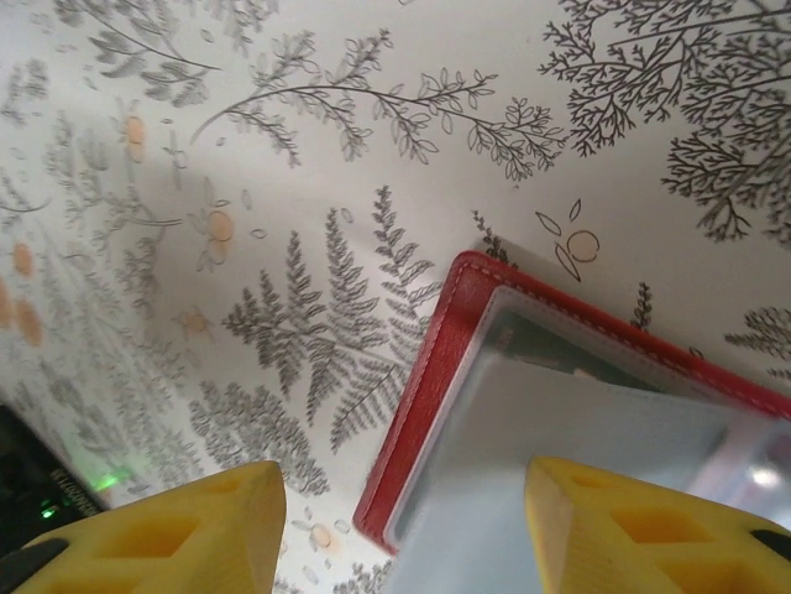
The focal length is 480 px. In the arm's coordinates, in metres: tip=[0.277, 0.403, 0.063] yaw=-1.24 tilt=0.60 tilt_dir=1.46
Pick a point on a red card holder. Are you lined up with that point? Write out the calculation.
Red card holder: at (476, 272)
Going straight down, the gripper lands at: (490, 400)
Gap right in the image: about -0.004 m
Gap up in the image: about 0.034 m
Image right, in the arm's axes = (cos(yaw), sin(yaw)) = (cos(-1.24), sin(-1.24)) = (0.325, -0.946)
Image up, in the arm's axes = (-sin(yaw), cos(yaw)) = (0.946, 0.325)
Move = gap right * image right + gap up * image up = -0.004 * (0.325, -0.946) + 0.034 * (0.946, 0.325) = (0.031, 0.015) m
Goal = tip + move = (0.277, 0.403) + (0.031, 0.015) = (0.308, 0.418) m
Distance to move = sqrt(0.031^2 + 0.015^2) = 0.034 m
Lined up (within 0.02 m)? 0.034 >= 0.02, so no
